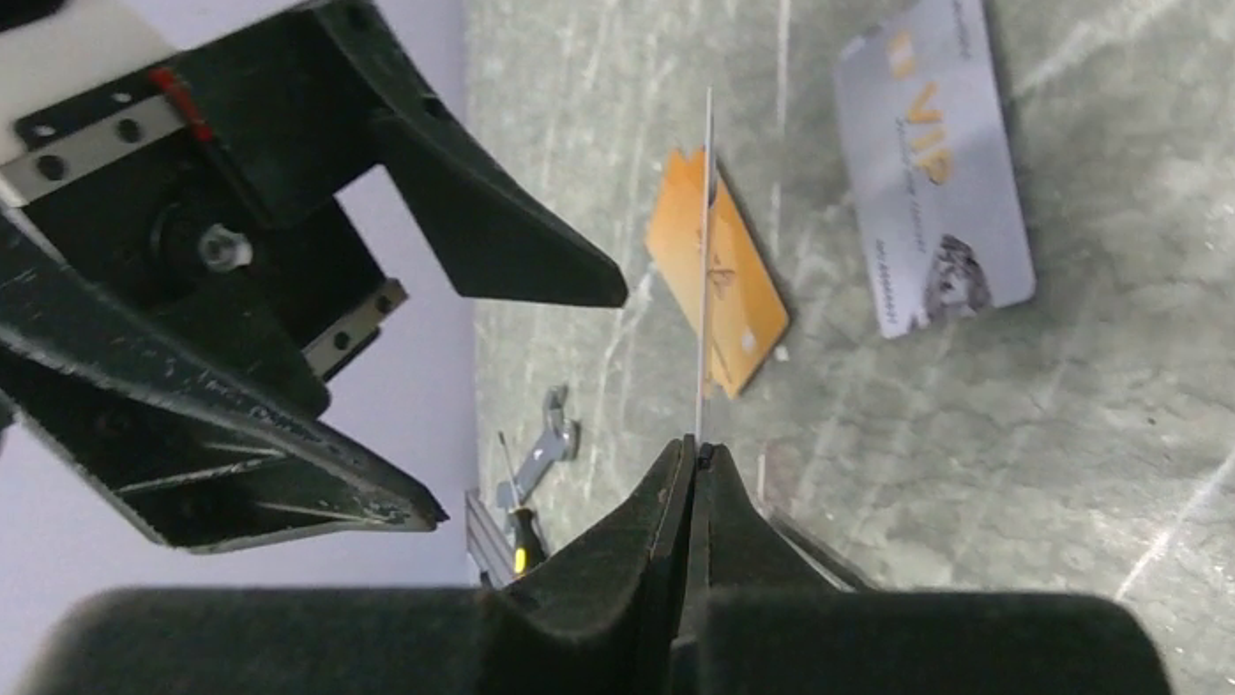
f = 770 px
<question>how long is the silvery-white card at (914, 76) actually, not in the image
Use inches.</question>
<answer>around 3.3 in</answer>
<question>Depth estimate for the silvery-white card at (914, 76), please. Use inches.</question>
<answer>around 8.2 in</answer>
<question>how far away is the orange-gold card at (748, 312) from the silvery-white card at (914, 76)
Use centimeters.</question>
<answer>around 11.2 cm</answer>
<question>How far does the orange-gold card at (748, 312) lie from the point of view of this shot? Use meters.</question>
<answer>around 0.292 m</answer>
